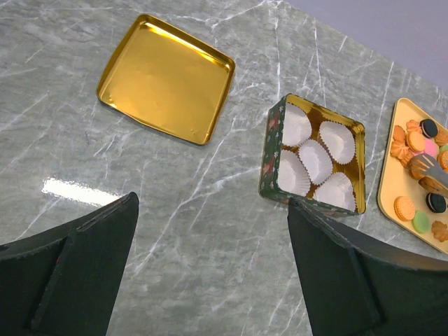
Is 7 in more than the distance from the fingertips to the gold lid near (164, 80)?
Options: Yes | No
No
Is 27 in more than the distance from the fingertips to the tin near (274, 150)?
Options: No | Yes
Yes
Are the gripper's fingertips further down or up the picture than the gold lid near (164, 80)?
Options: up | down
down
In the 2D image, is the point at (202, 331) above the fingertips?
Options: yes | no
no
